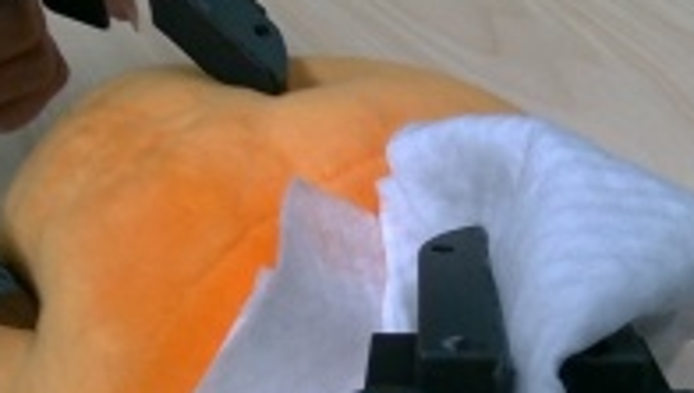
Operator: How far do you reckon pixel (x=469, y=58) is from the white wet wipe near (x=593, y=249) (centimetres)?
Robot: Somewhere around 20.0 cm.
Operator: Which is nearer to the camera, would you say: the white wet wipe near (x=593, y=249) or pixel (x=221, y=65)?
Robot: The white wet wipe near (x=593, y=249) is nearer.
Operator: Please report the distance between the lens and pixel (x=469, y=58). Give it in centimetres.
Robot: Roughly 27.9 cm from the viewpoint.
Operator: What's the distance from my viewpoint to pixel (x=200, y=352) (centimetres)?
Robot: That's 10.4 cm.
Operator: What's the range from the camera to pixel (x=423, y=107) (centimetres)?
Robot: 14.5 cm or so.
